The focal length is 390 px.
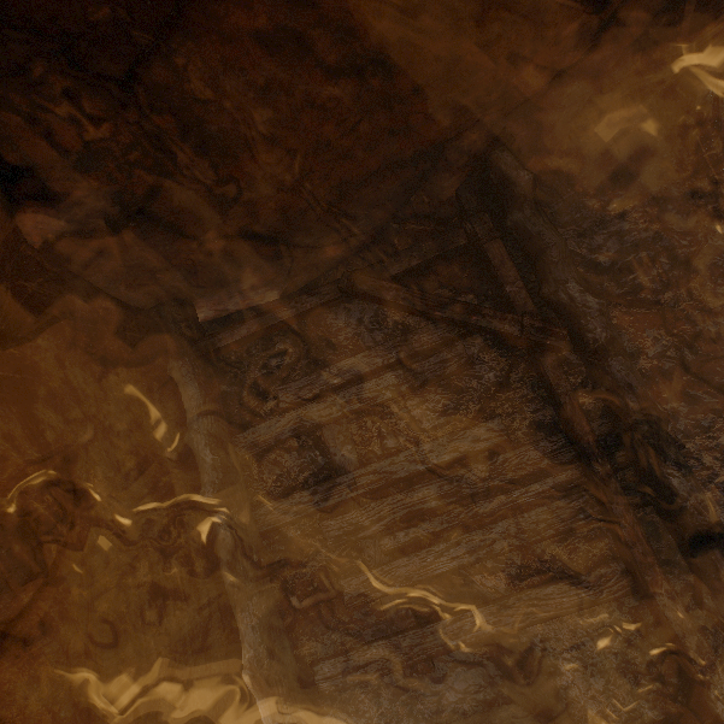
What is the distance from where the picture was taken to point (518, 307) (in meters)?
3.24

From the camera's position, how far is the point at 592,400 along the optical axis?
3.70 metres

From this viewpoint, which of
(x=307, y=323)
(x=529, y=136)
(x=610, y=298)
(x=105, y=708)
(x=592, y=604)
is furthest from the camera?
(x=307, y=323)

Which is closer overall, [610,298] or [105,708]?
[105,708]

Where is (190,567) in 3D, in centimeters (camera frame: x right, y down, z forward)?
(-137, 165, 311)

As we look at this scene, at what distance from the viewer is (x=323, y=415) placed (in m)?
3.59

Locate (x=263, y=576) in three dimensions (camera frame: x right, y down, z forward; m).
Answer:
(-0.84, 1.82, 3.30)

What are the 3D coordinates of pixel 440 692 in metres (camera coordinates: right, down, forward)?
(0.73, 3.08, 3.63)

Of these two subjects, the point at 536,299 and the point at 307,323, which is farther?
the point at 307,323

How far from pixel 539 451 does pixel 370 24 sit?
315 centimetres

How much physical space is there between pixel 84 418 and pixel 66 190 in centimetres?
152

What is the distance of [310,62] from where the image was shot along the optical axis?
2078 mm

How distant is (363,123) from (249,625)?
3.90 meters

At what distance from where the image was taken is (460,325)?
10.7ft

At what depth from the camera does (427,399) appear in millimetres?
3726

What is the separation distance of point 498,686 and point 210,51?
513 cm

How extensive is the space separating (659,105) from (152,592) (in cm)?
547

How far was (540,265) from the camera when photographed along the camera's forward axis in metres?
3.30

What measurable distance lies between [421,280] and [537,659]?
11.1 feet

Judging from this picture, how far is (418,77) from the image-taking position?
2444mm

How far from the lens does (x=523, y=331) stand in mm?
3019

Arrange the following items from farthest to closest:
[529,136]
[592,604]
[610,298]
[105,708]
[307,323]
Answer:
[307,323] > [610,298] > [529,136] > [592,604] > [105,708]

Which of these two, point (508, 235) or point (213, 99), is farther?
point (508, 235)
